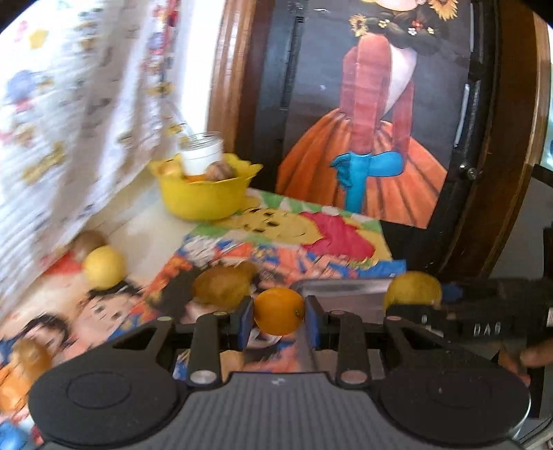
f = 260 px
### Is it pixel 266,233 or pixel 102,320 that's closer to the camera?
Pixel 102,320

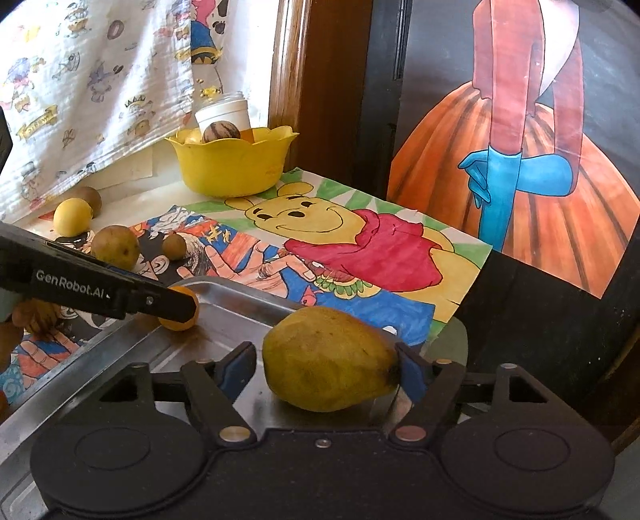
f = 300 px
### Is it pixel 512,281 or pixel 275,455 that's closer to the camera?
Pixel 275,455

